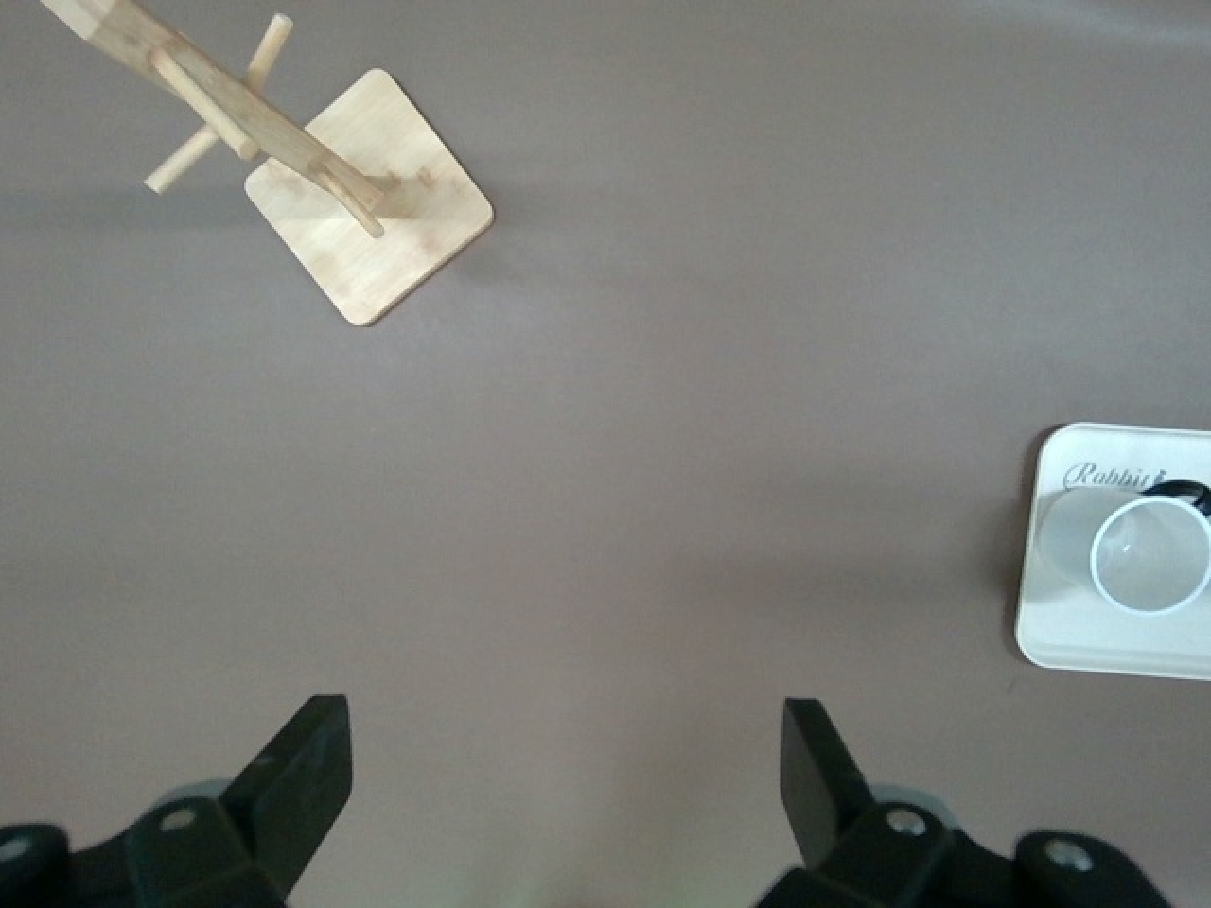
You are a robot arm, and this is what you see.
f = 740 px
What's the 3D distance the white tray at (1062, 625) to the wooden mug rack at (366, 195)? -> 71.2 centimeters
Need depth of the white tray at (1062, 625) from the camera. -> 65.5 centimeters
